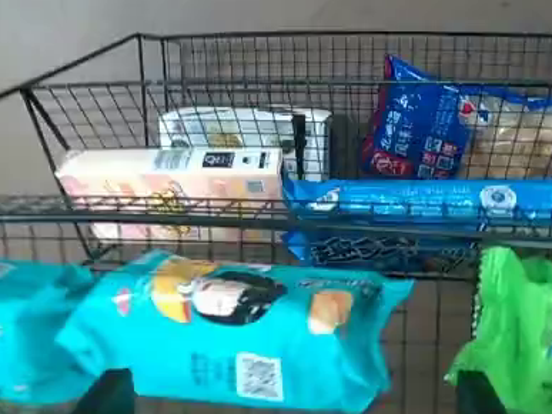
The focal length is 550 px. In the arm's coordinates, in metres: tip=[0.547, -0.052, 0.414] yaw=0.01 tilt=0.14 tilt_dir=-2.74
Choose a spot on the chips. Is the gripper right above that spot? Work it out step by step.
Chips: pixel (228, 321)
Going straight down, the gripper lands at: (306, 356)
Offset right in the image ≈ -0.026 m
Offset up in the image ≈ 0.007 m
Image right, in the arm's axes = (cos(yaw), sin(yaw)) = (cos(0.01), sin(0.01)) = (1.000, 0.010)
Image up, in the arm's axes = (-sin(yaw), cos(yaw)) = (-0.010, 1.000)
Move = offset right × image right + offset up × image up = -0.026 × (1.000, 0.010) + 0.007 × (-0.010, 1.000) = (-0.026, 0.007) m
Target = tip + move = (0.547, -0.052) + (-0.026, 0.007) = (0.521, -0.045) m
Length of the move = √((-0.026)² + 0.007²) = 0.027 m
Lined up (within 0.02 m)? 0.027 ≥ 0.02, so no
